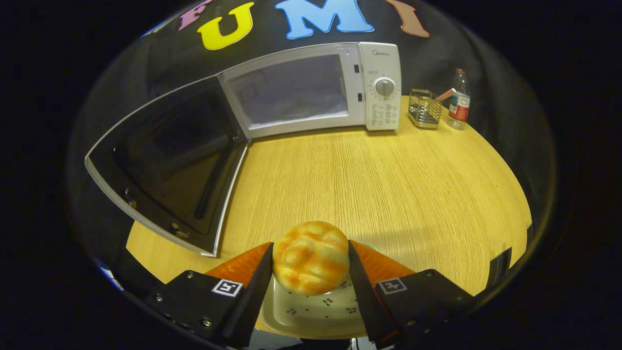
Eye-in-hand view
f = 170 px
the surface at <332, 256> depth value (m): 0.107
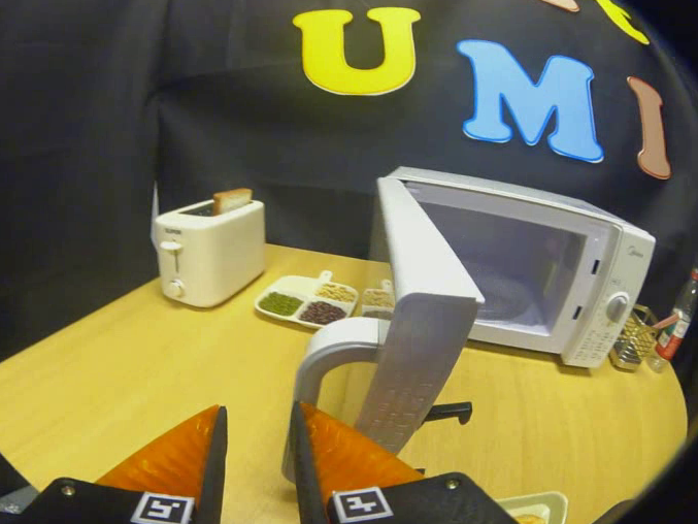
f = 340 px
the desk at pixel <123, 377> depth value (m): 0.340
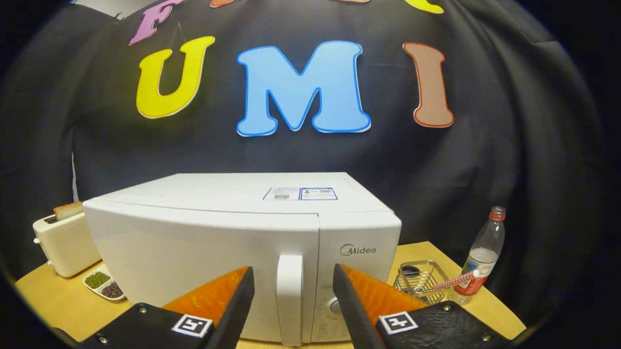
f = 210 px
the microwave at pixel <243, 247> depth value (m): 0.157
